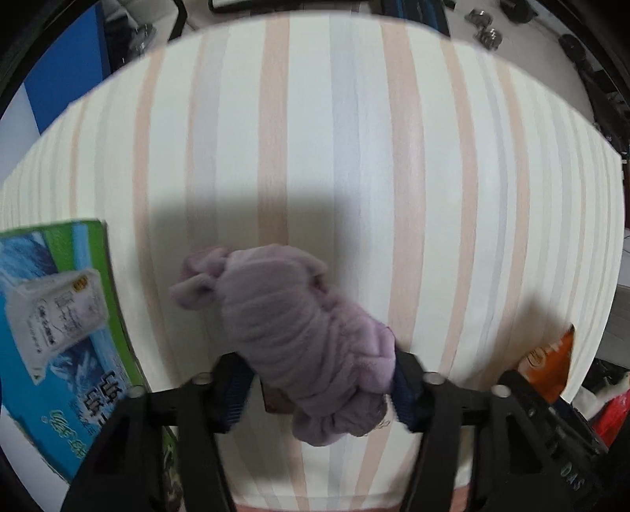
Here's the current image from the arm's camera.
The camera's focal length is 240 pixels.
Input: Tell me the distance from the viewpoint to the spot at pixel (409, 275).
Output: 126 mm
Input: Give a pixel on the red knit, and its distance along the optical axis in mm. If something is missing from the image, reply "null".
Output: null
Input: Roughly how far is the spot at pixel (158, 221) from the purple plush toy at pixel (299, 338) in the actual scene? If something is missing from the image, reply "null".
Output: 103 mm
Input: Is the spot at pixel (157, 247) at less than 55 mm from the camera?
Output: no
